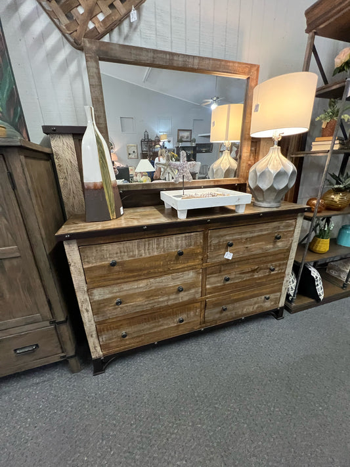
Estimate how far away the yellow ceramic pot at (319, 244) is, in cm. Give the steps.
Endpoints: (309, 245), (329, 245)
Real span: about 18.0 cm
Span in pixels = 329 - 309 = 20 px
Focal length: about 190 px
Distance from the camera = focal length * real span / span in pixels = 190 * 18.0 / 20 = 171.0 cm
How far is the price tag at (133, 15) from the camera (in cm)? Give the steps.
Endpoints: (132, 6), (134, 22)
Real span: about 9.2 cm
Span in pixels = sqrt((134 - 132)^2 + (22 - 6)^2) = 16 px
Distance from the camera = focal length * real span / span in pixels = 190 * 9.2 / 16 = 109.2 cm
